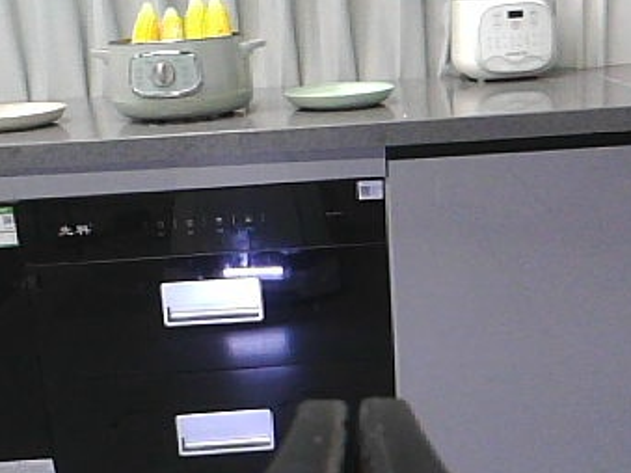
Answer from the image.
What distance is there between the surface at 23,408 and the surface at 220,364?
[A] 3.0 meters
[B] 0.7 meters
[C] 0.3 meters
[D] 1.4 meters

C

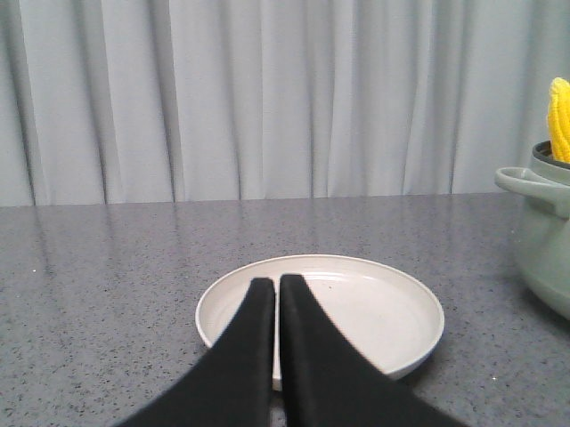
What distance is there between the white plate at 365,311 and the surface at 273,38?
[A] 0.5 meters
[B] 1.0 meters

A

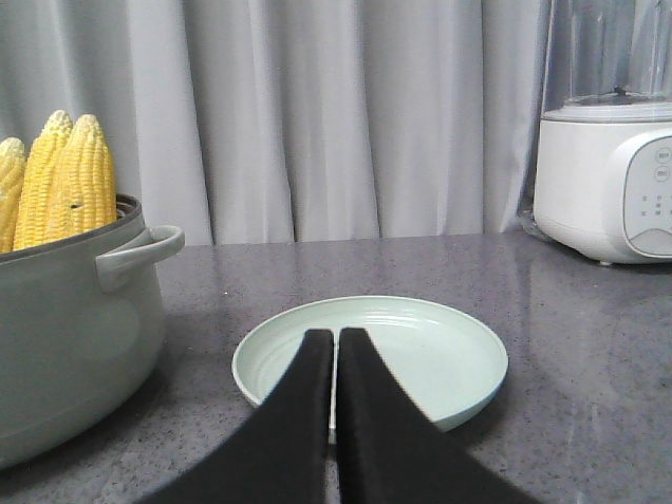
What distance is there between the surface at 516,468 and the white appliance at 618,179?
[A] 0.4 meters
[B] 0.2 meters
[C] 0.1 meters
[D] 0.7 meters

A

